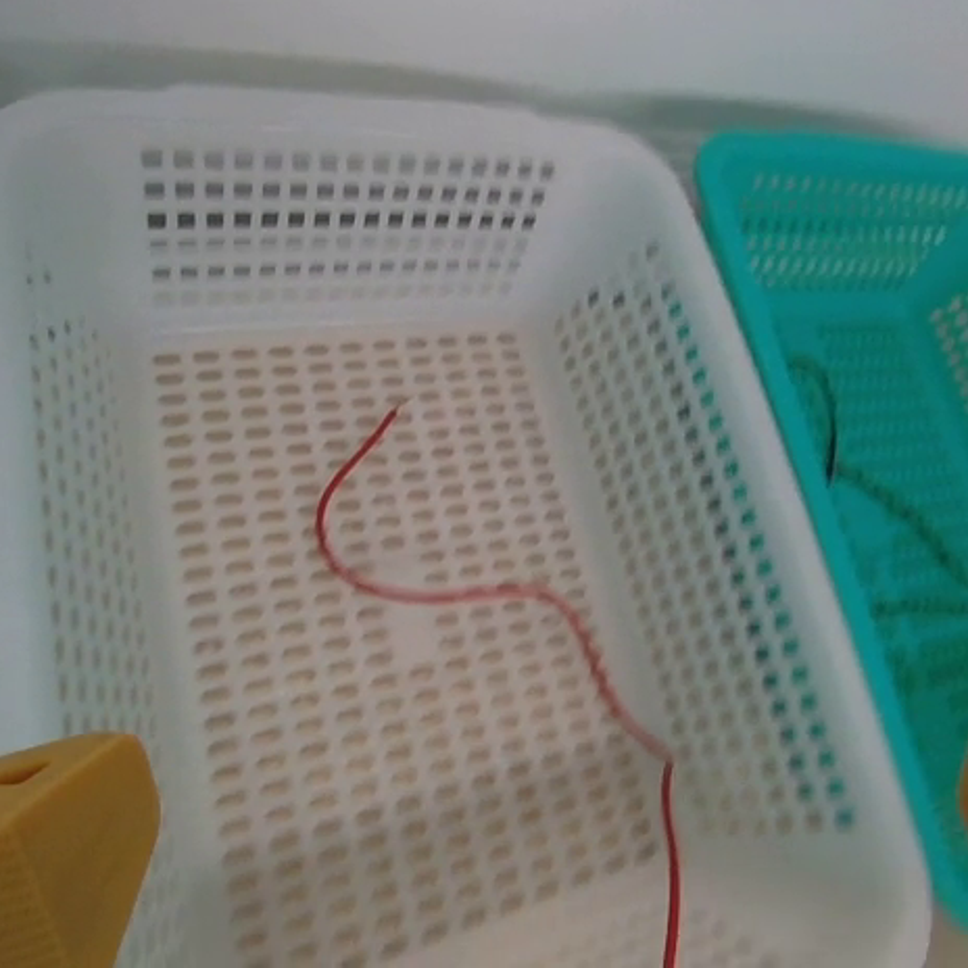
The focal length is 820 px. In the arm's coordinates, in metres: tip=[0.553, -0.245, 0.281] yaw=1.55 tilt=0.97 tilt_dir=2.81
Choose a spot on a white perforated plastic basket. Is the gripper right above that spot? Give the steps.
White perforated plastic basket: pixel (301, 117)
Going straight down, the gripper lands at: (271, 818)
Error right in the picture ~ -0.037 m (as if seen from straight overhead; perspective puts the point's pixel right of the landing spot)
Error up in the picture ~ 0.230 m
Picture right, in the arm's axes = (cos(yaw), sin(yaw)) = (cos(1.55), sin(1.55)) = (0.021, 1.000)
Picture up, in the arm's axes = (-sin(yaw), cos(yaw)) = (-1.000, 0.021)
Move = error right * picture right + error up * picture up = -0.037 * (0.021, 1.000) + 0.230 * (-1.000, 0.021) = (-0.231, -0.032) m
New position = tip + move = (0.553, -0.245) + (-0.231, -0.032) = (0.322, -0.277) m
Length of the move = sqrt((-0.231)**2 + (-0.032)**2) = 0.233 m
Lined up (within 0.02 m)? 0.233 >= 0.02, so no
